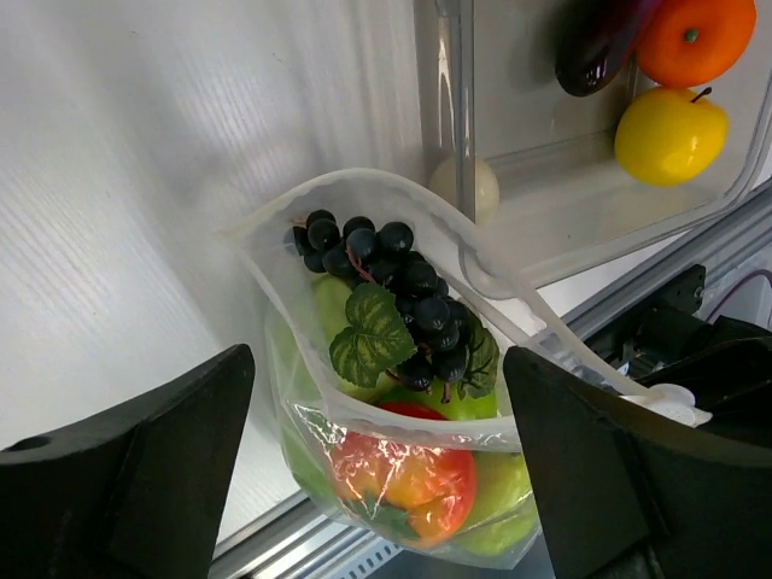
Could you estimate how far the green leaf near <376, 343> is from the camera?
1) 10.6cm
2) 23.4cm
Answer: 2) 23.4cm
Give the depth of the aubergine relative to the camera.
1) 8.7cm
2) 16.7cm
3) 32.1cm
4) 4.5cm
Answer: 3) 32.1cm
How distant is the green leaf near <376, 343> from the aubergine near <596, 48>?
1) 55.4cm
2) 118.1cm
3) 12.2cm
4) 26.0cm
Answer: 4) 26.0cm
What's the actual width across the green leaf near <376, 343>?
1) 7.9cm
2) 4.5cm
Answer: 2) 4.5cm
